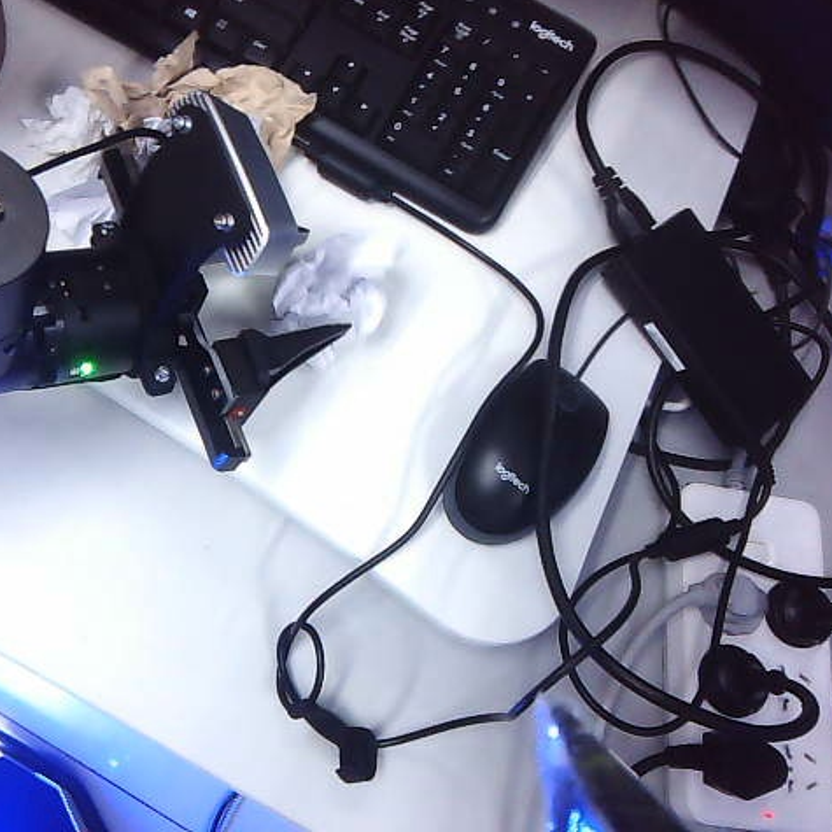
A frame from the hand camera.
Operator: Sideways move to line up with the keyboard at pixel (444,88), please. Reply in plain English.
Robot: Something like 80 millimeters right.
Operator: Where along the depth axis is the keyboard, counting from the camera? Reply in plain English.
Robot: That's 472 millimeters.
